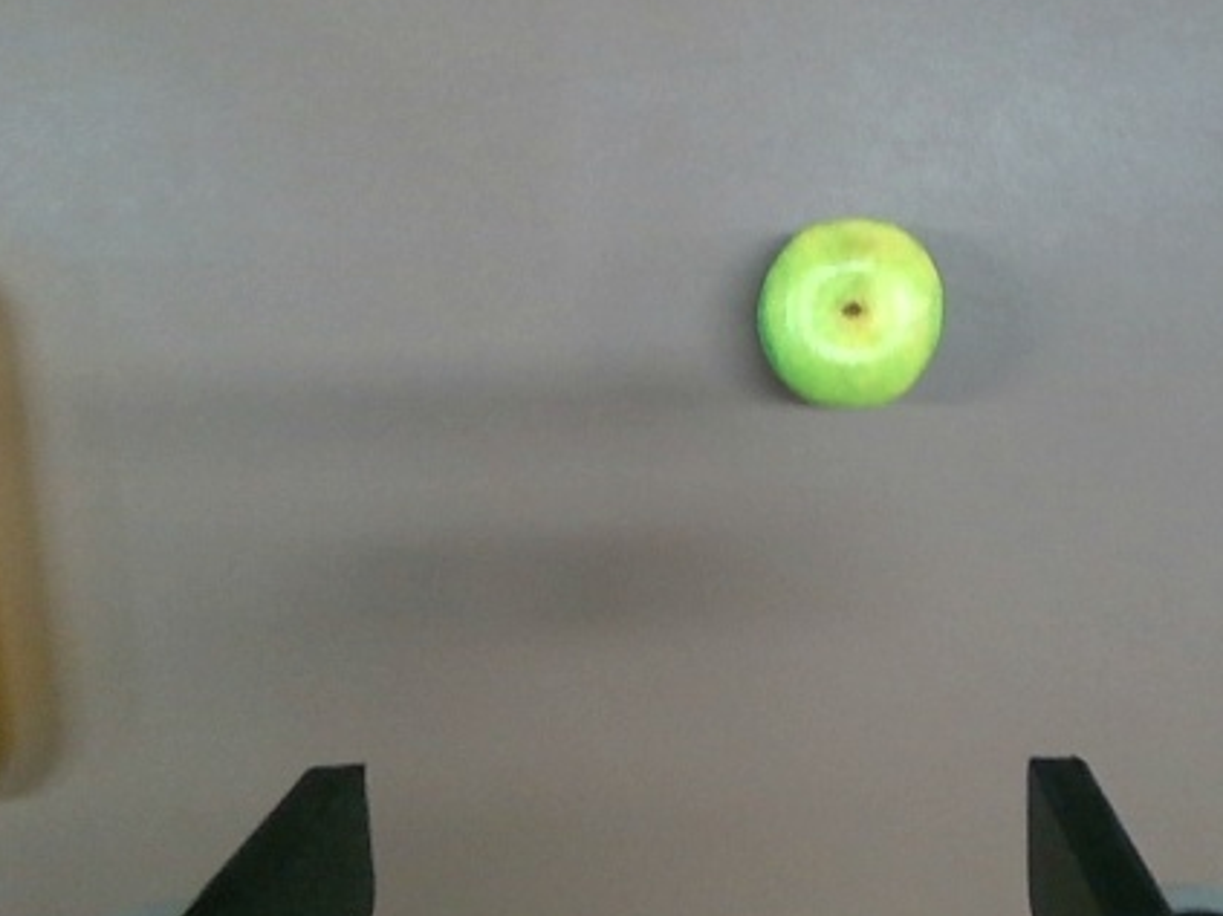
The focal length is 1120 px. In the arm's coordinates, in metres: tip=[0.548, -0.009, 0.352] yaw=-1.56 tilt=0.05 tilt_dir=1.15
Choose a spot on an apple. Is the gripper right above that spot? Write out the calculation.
Apple: at (854, 299)
Spot straight below the gripper: (776, 430)
Offset right in the image: about 0.034 m
Offset up in the image: about 0.062 m
Image right, in the arm's axes = (cos(yaw), sin(yaw)) = (cos(-1.56), sin(-1.56)) = (0.011, -1.000)
Image up, in the arm's axes = (-sin(yaw), cos(yaw)) = (1.000, 0.011)
Move = offset right * image right + offset up * image up = 0.034 * (0.011, -1.000) + 0.062 * (1.000, 0.011) = (0.062, -0.033) m
Goal = tip + move = (0.548, -0.009) + (0.062, -0.033) = (0.610, -0.042) m
Length of the move = sqrt(0.062^2 + (-0.033)^2) = 0.070 m
Lined up (within 0.02 m)? 0.070 >= 0.02, so no
